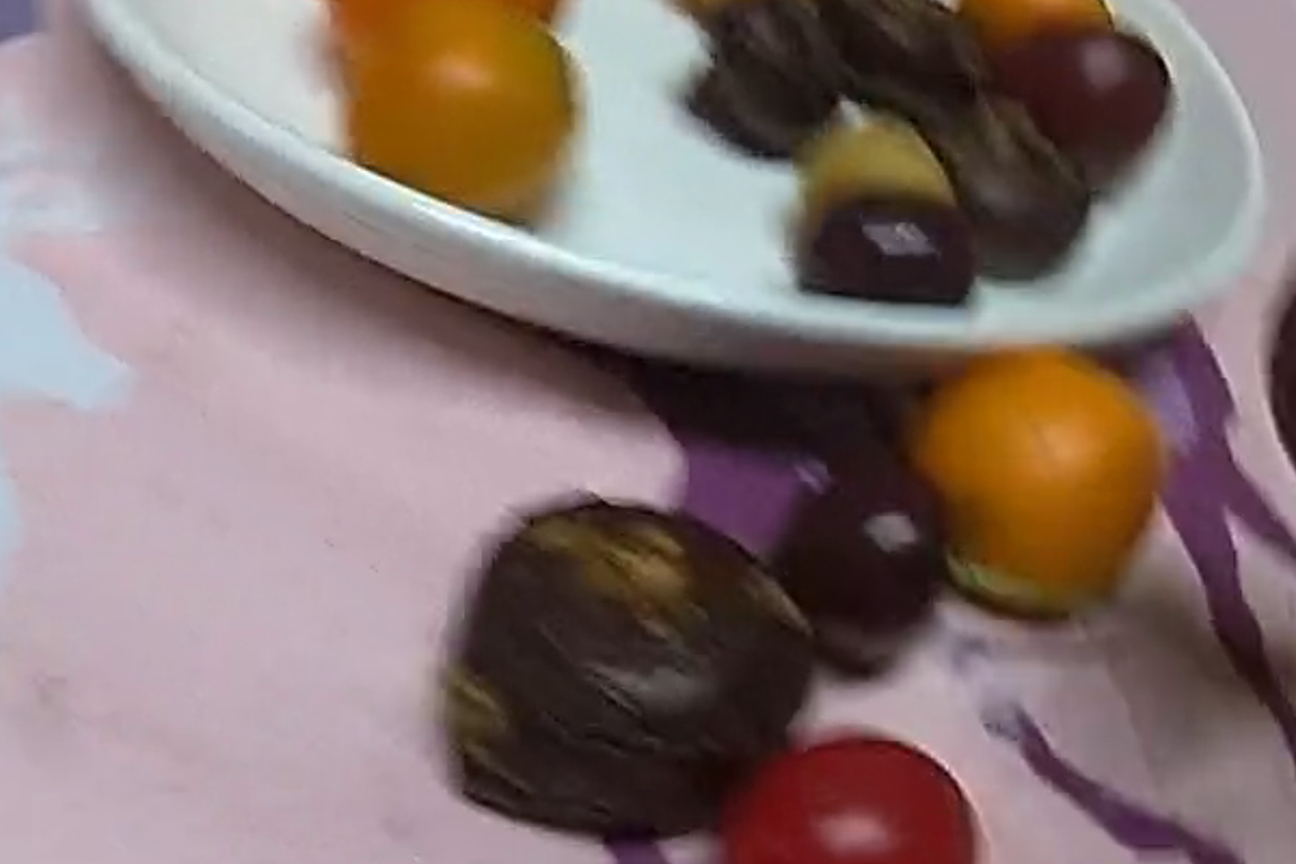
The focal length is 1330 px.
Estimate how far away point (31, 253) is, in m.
0.182
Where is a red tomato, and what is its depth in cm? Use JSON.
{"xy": [852, 856], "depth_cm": 13.9}
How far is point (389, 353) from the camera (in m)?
0.192
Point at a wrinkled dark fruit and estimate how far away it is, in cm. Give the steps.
Position in the image: (629, 662)
Edges: (462, 613), (787, 743)
Size in the image = sqrt((787 - 462)^2 + (743 - 613)^2) = 350 px
Physical size: about 4.0 cm
Distance = focal length * physical size / size in the image = 1330 * 4.0 / 350 = 15.2 cm
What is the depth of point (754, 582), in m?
0.161
